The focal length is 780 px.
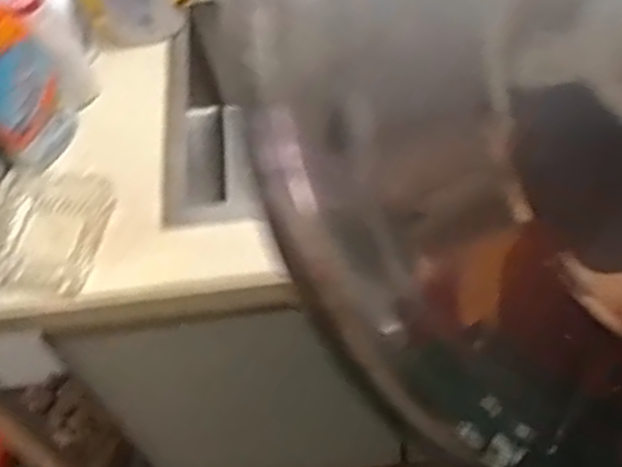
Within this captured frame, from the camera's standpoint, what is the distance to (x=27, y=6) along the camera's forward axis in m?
0.858

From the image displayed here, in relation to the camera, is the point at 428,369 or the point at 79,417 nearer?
the point at 428,369

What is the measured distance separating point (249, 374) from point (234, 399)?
0.182ft

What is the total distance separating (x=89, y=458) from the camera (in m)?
1.410

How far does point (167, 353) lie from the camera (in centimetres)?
132.4

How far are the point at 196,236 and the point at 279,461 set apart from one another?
0.674 meters

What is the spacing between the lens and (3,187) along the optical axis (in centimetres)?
89.6

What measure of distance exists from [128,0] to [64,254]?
34.6 centimetres

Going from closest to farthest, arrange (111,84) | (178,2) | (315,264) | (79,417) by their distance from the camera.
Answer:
(315,264)
(178,2)
(111,84)
(79,417)

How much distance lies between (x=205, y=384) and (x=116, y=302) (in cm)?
53.8

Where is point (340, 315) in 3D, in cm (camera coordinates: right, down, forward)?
(1.4, 3.9, 37.4)

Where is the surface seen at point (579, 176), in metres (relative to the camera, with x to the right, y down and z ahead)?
(0.182, -0.038, 0.519)

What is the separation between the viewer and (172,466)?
1.399 metres

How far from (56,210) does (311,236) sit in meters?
0.611

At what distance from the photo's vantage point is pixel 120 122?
1305 millimetres

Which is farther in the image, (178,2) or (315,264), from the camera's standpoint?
(178,2)

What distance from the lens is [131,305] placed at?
0.858m

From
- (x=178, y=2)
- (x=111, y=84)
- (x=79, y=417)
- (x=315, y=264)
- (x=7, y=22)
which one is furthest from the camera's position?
(x=79, y=417)

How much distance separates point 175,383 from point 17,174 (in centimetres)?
55.4

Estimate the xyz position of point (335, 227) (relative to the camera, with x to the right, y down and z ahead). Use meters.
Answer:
(0.011, -0.003, 0.360)

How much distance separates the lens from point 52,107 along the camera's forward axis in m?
0.924

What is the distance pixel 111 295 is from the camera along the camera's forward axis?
2.763 ft
